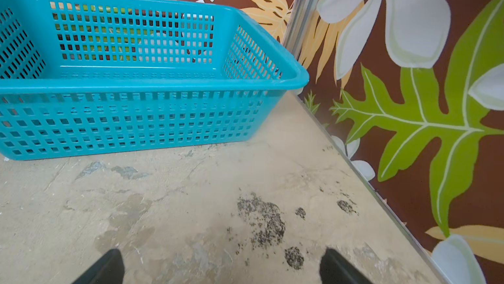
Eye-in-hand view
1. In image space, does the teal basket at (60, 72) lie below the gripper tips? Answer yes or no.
no
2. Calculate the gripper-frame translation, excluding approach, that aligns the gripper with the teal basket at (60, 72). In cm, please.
left by 25.8 centimeters / up by 1.7 centimeters
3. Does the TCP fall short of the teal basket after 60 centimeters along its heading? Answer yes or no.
no
